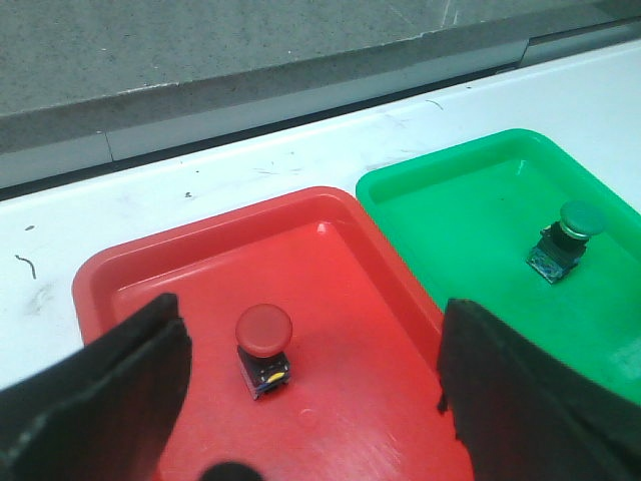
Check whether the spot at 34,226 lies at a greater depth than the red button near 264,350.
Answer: yes
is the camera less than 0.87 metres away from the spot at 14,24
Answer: yes
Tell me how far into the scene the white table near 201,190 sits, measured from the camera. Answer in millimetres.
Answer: 515 millimetres
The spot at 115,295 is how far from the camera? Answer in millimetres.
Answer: 418 millimetres
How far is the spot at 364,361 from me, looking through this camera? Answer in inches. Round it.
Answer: 16 inches
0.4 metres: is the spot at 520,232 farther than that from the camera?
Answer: yes
